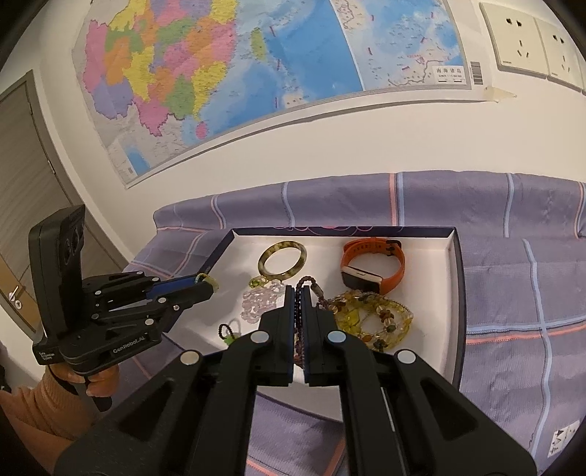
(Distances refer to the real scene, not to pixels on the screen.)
Pixel (x=145, y=284) and pixel (x=352, y=79) are 12 inches apart.
Pixel (x=286, y=311) and pixel (x=483, y=262) are 8 inches apart.
Pixel (x=304, y=118) and pixel (x=433, y=119) are 7 inches apart.
Measured from the camera, the farther of pixel (x=304, y=118) and pixel (x=145, y=284) is pixel (x=304, y=118).
